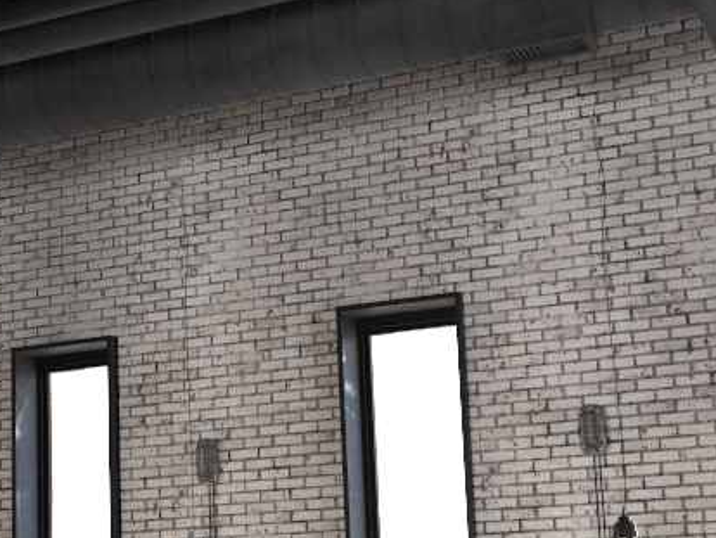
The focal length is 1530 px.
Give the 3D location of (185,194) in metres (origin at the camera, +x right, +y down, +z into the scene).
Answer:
(-1.15, -0.49, 10.19)

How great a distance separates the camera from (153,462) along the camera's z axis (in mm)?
9886

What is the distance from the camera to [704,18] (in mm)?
7736

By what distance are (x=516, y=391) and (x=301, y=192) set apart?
193 cm

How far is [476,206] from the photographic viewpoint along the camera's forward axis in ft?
30.9

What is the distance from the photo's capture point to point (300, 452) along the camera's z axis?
9.53 meters

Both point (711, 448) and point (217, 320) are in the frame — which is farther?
point (217, 320)

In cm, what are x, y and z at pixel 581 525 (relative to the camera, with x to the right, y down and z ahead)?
(127, 146, 879)

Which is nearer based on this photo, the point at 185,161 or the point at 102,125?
the point at 102,125

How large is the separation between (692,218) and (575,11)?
1735mm

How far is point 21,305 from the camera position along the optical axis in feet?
34.5

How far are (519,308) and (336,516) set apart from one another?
168 cm

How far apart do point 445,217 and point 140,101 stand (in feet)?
6.72

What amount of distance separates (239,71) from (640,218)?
248cm

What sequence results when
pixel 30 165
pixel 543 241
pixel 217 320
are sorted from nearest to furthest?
pixel 543 241, pixel 217 320, pixel 30 165

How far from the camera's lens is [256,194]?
9.99m

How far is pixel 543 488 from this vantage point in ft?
29.2

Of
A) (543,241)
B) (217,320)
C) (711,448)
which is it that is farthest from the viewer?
(217,320)

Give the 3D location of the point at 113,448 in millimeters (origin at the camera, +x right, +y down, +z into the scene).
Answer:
(-1608, 1182, 9950)

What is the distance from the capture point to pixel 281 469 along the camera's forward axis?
9.55m

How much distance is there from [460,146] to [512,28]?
1.72m

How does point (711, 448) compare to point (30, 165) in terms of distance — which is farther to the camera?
point (30, 165)

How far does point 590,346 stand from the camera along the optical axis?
8.99 m
